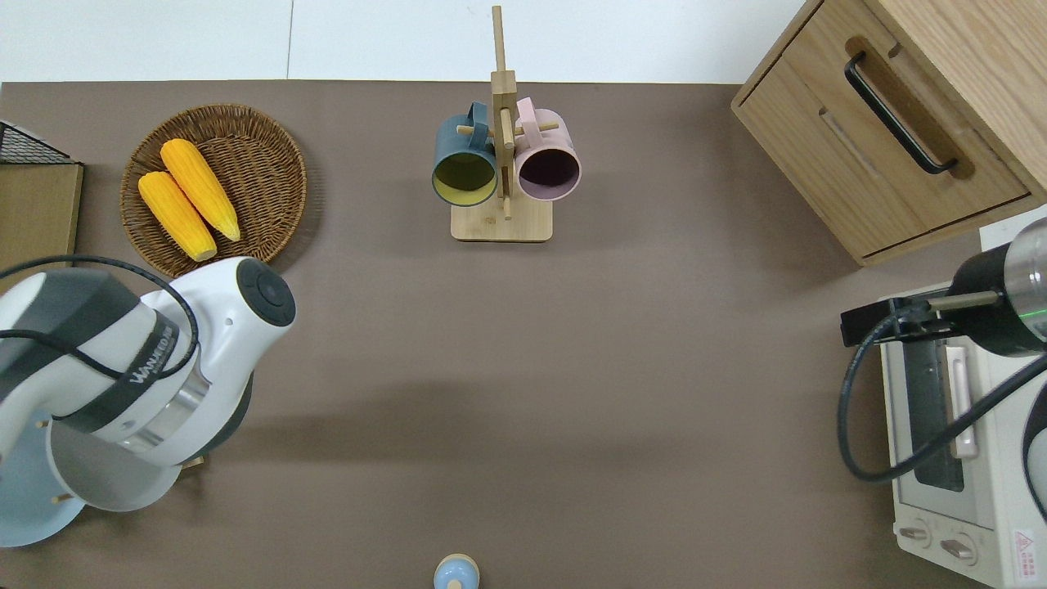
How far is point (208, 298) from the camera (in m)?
0.465
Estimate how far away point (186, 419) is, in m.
0.427
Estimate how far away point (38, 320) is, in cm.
36.0
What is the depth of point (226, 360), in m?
0.453
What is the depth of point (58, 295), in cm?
37.1
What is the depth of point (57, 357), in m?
0.365
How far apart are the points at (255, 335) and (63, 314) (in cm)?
13.1
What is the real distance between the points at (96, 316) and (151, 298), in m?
0.131
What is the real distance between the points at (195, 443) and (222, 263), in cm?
14.9
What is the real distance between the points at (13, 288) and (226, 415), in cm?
16.2
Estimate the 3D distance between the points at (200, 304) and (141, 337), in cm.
6.5
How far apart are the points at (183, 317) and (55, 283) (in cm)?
10.3
